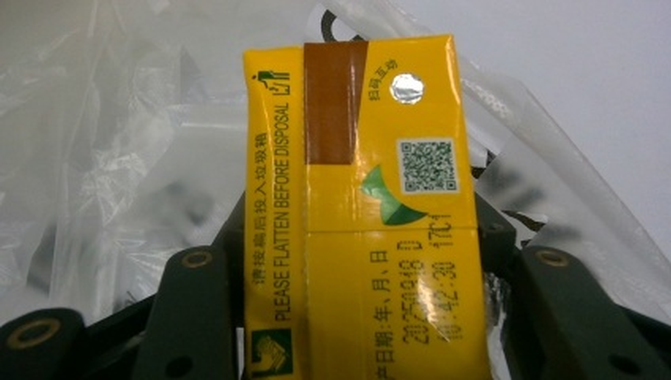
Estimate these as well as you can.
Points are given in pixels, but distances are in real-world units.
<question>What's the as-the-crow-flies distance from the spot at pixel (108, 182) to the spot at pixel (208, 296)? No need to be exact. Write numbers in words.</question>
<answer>One hundred twelve millimetres</answer>
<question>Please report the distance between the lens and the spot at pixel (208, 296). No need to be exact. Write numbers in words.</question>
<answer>Sixty-one millimetres</answer>
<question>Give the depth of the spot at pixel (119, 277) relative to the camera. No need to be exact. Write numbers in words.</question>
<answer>One hundred forty-nine millimetres</answer>
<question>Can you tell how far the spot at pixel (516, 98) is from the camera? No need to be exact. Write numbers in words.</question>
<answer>One hundred seventy-seven millimetres</answer>
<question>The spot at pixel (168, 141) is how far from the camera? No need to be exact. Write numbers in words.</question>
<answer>One hundred fifty-two millimetres</answer>
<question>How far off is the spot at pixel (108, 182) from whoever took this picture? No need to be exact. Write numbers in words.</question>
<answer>One hundred forty-four millimetres</answer>
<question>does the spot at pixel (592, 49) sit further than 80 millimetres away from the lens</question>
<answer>Yep</answer>
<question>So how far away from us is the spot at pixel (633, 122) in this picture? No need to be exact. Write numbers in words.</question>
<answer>One hundred seventy-four millimetres</answer>
